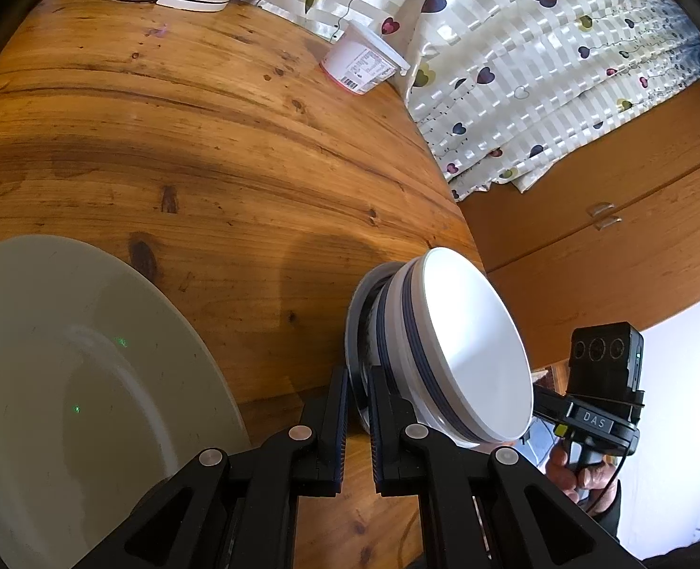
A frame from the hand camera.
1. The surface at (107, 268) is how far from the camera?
72 millimeters
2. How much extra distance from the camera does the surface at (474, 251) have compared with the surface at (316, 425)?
344 millimeters
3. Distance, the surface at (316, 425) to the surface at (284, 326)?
79 millimeters
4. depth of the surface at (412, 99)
658 millimeters
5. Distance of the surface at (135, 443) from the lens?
67 millimeters
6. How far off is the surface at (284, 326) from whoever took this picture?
155 millimeters
